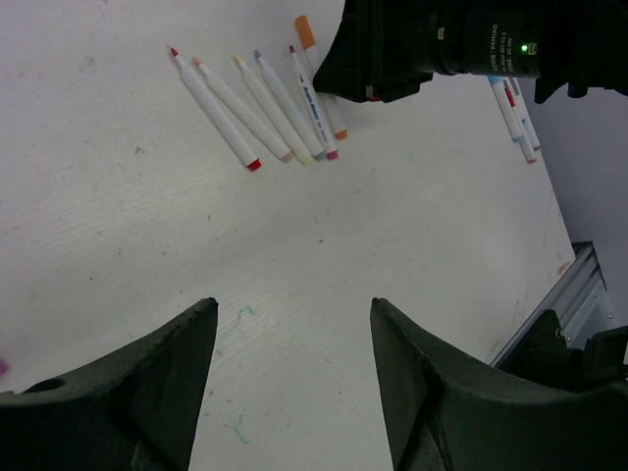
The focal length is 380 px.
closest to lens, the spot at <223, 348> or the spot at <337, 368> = spot at <223, 348>
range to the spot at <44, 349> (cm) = 23.5
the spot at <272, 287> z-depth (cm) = 32.6
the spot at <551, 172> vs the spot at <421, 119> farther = spot at <551, 172>
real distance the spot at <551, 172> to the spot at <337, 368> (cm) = 55.1
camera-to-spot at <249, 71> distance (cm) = 32.9
